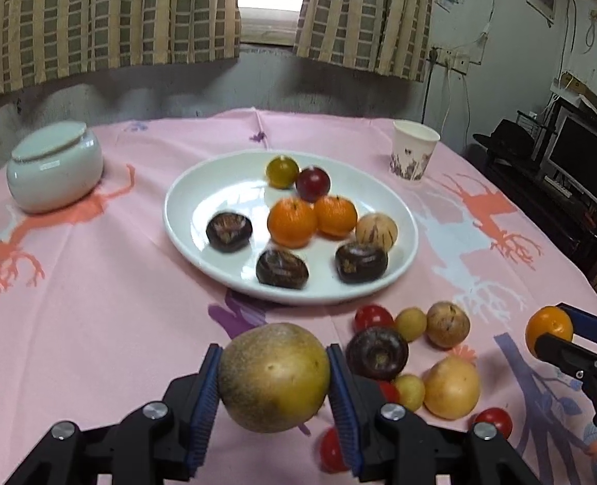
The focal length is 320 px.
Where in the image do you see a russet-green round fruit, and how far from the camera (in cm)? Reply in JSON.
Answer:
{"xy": [276, 375], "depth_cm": 9.2}

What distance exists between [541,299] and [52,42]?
4.108 feet

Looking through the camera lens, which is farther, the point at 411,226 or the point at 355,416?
the point at 411,226

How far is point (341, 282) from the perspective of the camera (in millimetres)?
269

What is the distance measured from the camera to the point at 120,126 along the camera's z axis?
49.3cm

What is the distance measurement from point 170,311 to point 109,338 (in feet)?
0.18

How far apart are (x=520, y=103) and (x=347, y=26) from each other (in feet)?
3.37

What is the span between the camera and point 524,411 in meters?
0.19

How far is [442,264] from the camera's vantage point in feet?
1.05

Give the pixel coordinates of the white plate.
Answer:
(189, 233)

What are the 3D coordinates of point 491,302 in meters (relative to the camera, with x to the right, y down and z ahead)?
(0.204, 0.057, 0.284)

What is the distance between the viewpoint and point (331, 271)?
0.924 ft

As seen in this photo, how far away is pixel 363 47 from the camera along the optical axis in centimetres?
80.0

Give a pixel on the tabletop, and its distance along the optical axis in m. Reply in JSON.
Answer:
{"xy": [77, 314], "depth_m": 0.202}

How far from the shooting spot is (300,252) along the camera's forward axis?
11.68 inches

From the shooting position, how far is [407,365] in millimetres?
220

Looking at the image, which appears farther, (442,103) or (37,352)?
(442,103)

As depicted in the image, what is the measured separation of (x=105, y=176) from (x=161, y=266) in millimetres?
217

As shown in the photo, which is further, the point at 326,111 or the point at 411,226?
the point at 326,111

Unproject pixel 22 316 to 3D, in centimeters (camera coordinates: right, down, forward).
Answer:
(-22.8, 5.7, 18.4)
